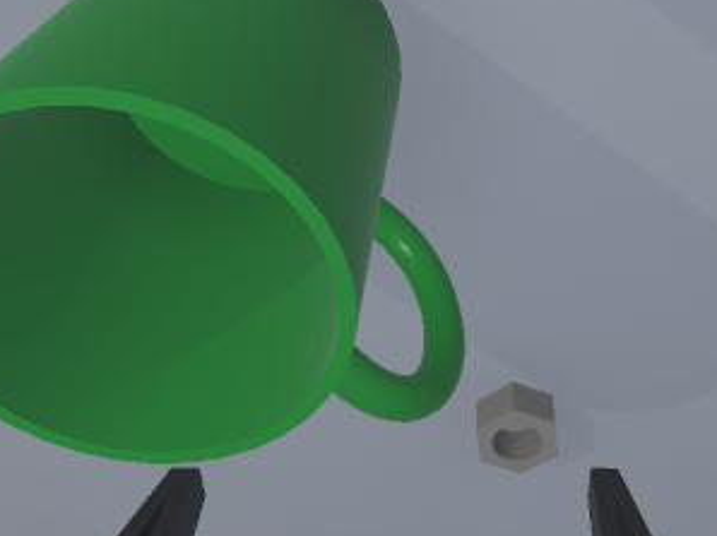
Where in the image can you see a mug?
(157, 229)

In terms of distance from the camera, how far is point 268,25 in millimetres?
167

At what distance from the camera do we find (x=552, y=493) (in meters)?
0.319

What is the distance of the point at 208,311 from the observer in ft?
0.689

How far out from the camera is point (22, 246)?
19.3 centimetres

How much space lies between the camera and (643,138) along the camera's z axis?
0.235 meters

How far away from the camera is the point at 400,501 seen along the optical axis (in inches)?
12.92

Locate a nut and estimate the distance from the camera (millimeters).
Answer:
(516, 443), 298 millimeters
